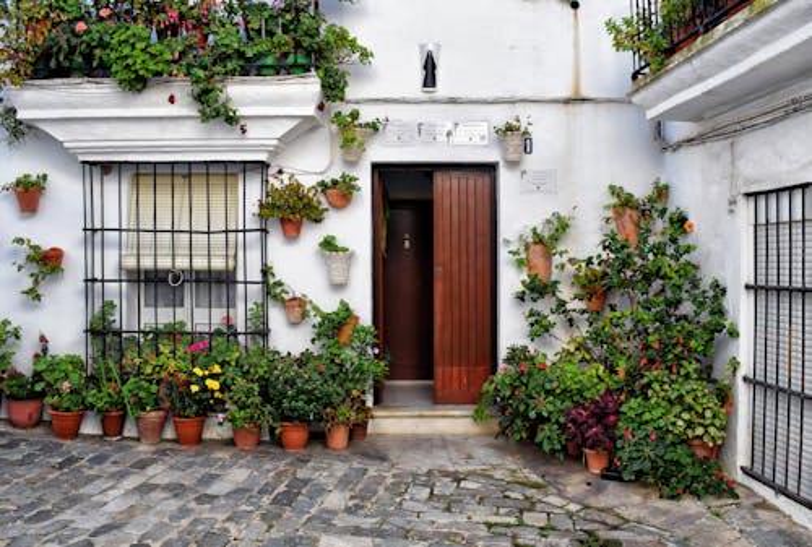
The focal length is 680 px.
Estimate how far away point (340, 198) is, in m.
6.641
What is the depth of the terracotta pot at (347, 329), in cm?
663.7
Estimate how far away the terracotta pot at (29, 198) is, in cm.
668.8
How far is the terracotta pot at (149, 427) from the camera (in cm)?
621.9
